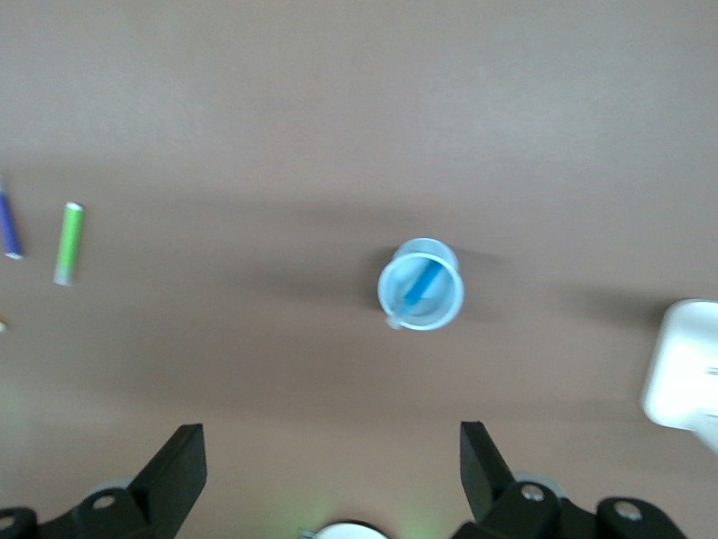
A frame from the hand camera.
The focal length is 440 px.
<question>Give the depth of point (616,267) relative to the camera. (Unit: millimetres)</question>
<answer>530mm</answer>
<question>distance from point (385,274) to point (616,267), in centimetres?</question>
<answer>29.1cm</answer>
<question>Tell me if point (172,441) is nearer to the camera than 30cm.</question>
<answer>yep</answer>
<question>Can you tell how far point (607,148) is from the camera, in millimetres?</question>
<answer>499mm</answer>
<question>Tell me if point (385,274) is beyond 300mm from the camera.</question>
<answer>yep</answer>
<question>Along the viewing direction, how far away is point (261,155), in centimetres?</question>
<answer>57.4cm</answer>
